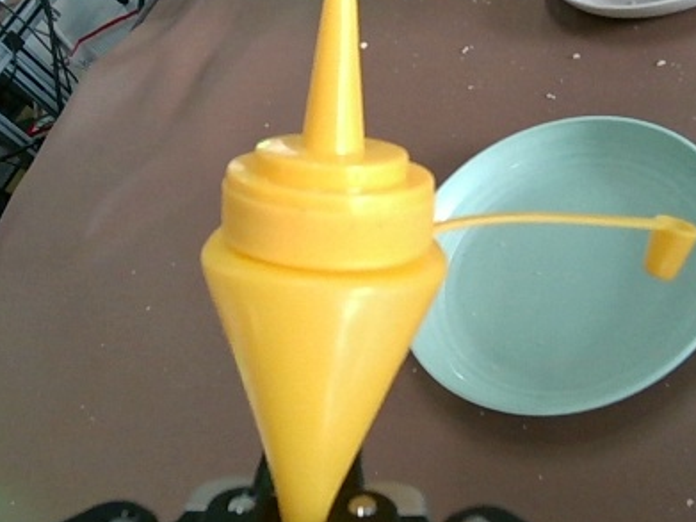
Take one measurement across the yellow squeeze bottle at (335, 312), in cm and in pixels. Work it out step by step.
True size ≈ 3.9 cm
Edges: (204, 265), (411, 340)
Apparent size = √((411 - 204)² + (340 - 265)²) = 220 px
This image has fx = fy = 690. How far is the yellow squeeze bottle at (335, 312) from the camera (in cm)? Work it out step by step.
Distance from the camera = focal length × true size / apparent size = 690 × 3.9 / 220 = 12.2 cm
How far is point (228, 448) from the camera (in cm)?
45.9
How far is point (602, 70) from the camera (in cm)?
49.4
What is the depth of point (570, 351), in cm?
36.9
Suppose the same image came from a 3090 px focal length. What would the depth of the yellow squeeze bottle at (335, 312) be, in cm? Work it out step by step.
Distance from the camera = focal length × true size / apparent size = 3090 × 3.9 / 220 = 54.8 cm
